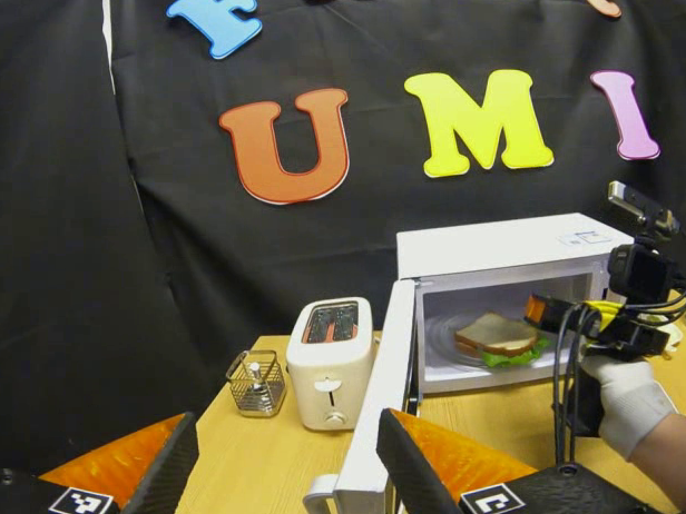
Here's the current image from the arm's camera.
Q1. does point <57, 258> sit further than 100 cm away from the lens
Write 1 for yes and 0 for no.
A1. 0

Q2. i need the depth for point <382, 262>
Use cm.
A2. 85.9

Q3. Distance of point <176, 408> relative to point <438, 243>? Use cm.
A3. 82.5

